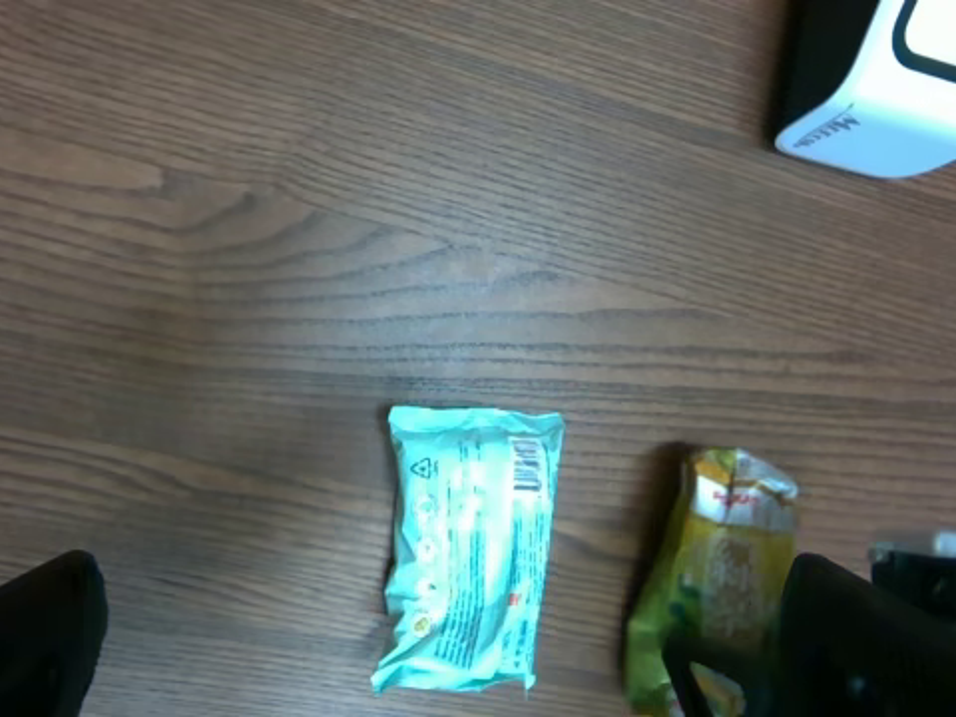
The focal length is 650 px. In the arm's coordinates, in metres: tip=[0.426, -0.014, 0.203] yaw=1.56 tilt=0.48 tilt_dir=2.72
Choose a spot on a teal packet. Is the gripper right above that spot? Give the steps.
Teal packet: at (477, 455)
Going straight down, the gripper lands at: (339, 426)
Gap right in the image ≈ 0.059 m
Gap up in the image ≈ -0.010 m
Image right, in the arm's axes = (cos(yaw), sin(yaw)) = (cos(1.56), sin(1.56)) = (0.011, 1.000)
Image up, in the arm's axes = (-sin(yaw), cos(yaw)) = (-1.000, 0.011)
Move = gap right · image right + gap up · image up = 0.059 · (0.011, 1.000) + (-0.010) · (-1.000, 0.011) = (0.011, 0.059) m
Target = tip + move = (0.426, -0.014) + (0.011, 0.059) = (0.437, 0.045) m
Distance to move = √(0.011² + 0.059²) = 0.060 m
Lined up (within 0.02 m)? 0.060 ≥ 0.02, so no
